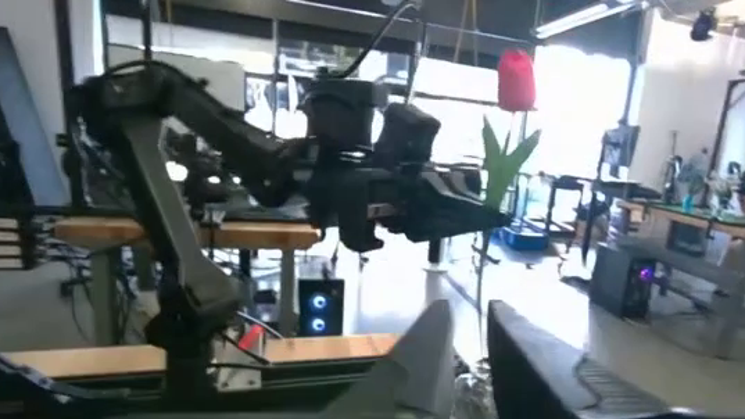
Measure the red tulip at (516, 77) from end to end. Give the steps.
Physical span ≈ 4.6 cm
Edge pixels: (516, 50), (516, 110)
Apparent span = 110 - 50 = 60 px
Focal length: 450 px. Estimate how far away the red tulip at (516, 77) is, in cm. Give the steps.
Distance from the camera = focal length × physical span / apparent span = 450 × 4.6 / 60 = 34.5 cm
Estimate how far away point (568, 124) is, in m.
4.89
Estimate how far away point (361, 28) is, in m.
4.52
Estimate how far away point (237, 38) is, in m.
4.32
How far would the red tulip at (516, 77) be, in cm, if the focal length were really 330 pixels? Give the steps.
Distance from the camera = focal length × physical span / apparent span = 330 × 4.6 / 60 = 25.3 cm
